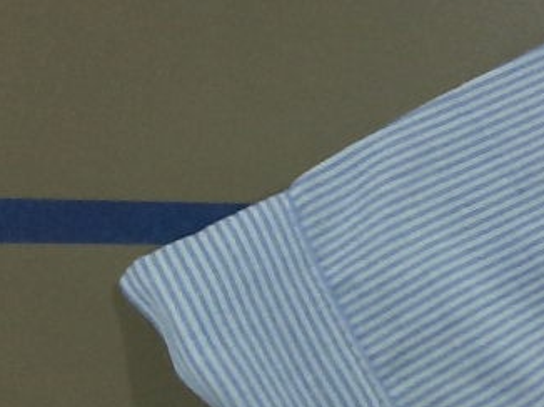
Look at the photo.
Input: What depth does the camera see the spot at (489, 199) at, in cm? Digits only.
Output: 18.2
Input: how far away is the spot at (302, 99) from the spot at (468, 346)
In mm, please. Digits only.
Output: 69
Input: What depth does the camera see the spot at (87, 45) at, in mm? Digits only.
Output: 181
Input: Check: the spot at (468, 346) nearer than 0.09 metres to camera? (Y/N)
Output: N
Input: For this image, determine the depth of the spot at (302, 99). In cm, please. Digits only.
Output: 18.5
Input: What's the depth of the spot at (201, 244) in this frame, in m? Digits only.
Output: 0.170
